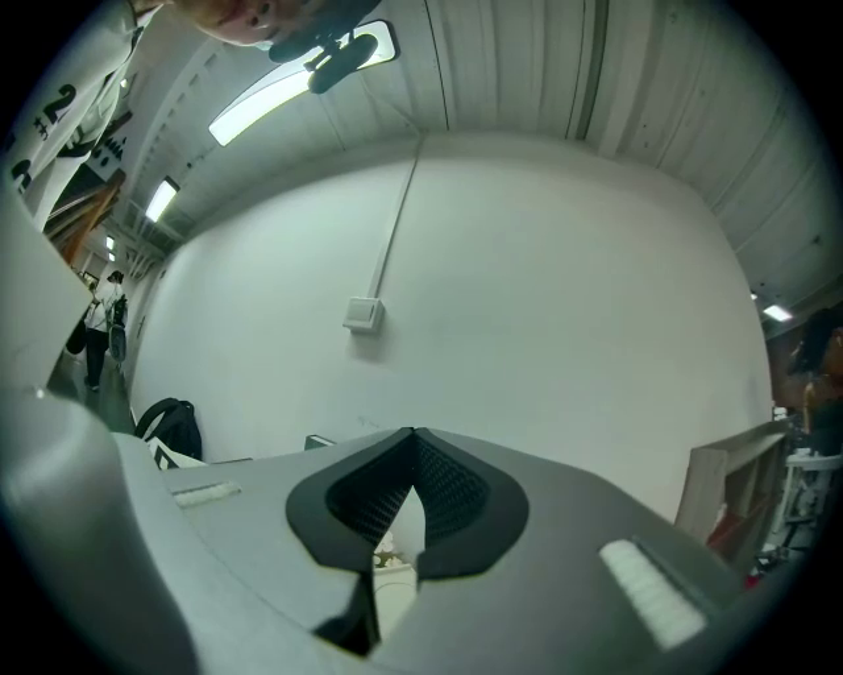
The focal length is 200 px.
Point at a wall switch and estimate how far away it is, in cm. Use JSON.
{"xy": [364, 313], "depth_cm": 49.2}
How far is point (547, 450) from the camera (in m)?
0.351
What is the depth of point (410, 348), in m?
0.485
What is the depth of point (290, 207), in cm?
86.8
